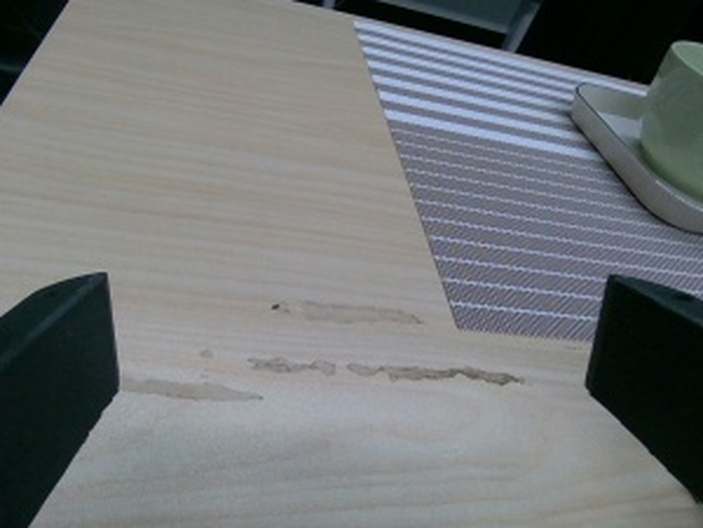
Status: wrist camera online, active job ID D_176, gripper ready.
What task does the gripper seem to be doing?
Possibly wiping or cleaning a dirty table

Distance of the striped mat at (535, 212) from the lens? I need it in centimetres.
27.8 centimetres or so.

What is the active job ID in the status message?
The active job ID is D_176.

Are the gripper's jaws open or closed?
Open

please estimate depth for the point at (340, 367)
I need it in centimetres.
Roughly 17.3 centimetres.

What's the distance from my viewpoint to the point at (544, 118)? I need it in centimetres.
Roughly 37.2 centimetres.

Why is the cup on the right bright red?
The cup on the right is actually pale green, not red.

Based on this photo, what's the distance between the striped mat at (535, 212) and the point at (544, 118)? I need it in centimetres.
Around 12.7 centimetres.

